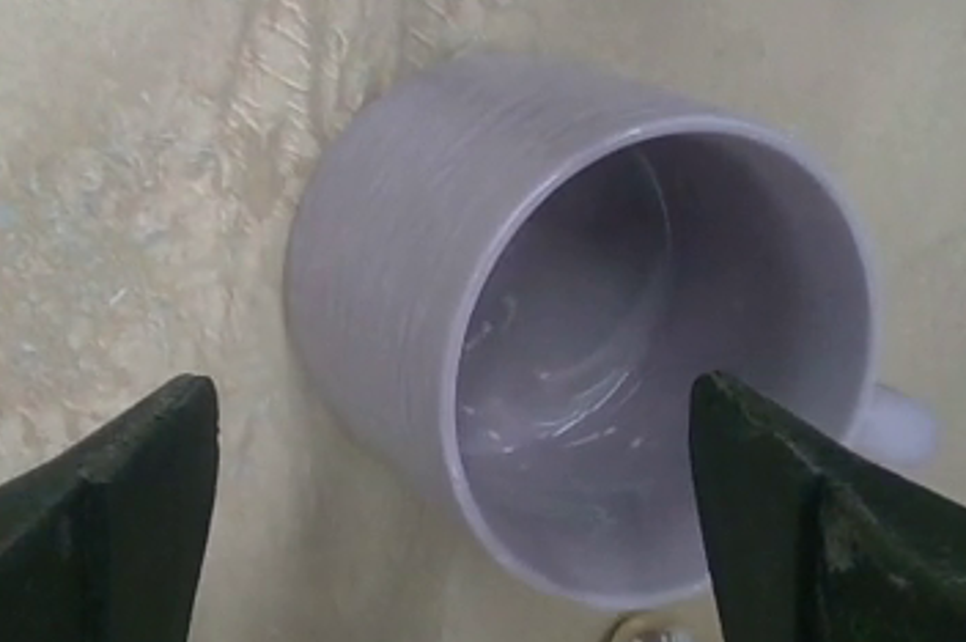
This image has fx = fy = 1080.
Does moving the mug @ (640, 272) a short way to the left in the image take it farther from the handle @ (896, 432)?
yes
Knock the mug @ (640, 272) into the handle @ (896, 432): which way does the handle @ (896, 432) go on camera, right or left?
right
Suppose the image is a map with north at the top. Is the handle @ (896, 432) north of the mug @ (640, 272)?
no
